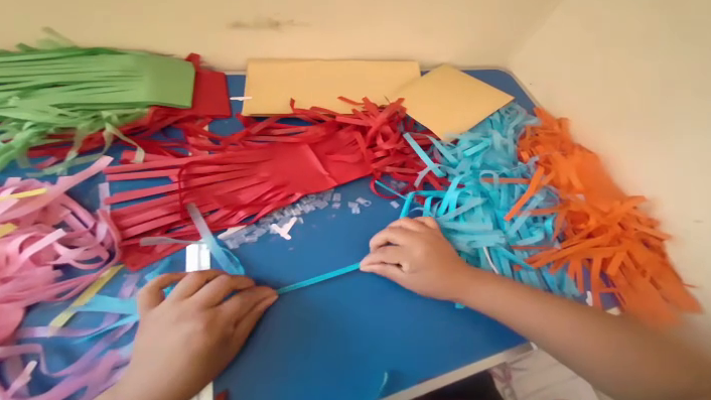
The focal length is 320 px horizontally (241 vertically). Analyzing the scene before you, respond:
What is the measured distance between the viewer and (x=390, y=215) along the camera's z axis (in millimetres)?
431

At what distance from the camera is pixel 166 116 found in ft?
1.46

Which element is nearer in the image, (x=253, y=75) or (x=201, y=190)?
(x=201, y=190)

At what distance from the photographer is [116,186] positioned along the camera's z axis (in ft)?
1.37

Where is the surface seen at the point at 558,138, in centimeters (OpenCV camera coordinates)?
(34.7, -13.5, 48.3)

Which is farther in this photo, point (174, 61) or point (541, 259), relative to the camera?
point (174, 61)

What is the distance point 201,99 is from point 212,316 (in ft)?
1.21

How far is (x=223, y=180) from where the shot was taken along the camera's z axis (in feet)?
1.39

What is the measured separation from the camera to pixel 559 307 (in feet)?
1.05

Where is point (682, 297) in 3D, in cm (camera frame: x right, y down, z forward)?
(45.7, 18.4, 41.9)

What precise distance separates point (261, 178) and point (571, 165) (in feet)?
1.44

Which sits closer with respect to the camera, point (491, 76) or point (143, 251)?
point (143, 251)

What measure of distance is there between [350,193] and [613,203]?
0.38 m

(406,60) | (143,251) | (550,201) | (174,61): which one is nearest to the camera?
(143,251)

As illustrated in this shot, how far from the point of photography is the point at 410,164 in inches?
18.09

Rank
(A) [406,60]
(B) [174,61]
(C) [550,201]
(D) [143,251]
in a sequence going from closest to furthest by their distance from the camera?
(D) [143,251] → (C) [550,201] → (B) [174,61] → (A) [406,60]

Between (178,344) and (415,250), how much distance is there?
209 millimetres

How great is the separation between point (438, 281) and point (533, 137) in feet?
1.14

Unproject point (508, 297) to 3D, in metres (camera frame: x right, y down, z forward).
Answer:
(0.153, 0.127, 0.326)

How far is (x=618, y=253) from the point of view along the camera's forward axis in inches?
16.44

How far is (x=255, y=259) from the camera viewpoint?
397 millimetres

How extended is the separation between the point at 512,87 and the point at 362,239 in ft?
1.61

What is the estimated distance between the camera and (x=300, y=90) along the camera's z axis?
50.7 cm
